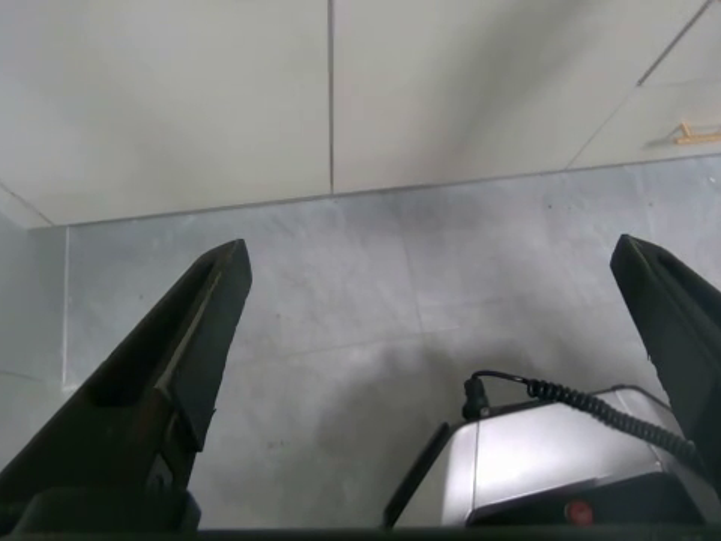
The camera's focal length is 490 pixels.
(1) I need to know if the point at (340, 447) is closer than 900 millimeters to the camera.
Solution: Yep
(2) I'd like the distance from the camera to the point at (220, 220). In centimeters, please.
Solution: 86.4 centimeters
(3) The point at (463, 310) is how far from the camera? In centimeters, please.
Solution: 83.1 centimeters
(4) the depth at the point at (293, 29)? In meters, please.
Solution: 0.463 meters
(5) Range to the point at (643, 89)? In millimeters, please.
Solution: 646 millimeters
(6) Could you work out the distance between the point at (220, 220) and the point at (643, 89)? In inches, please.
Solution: 27.1 inches
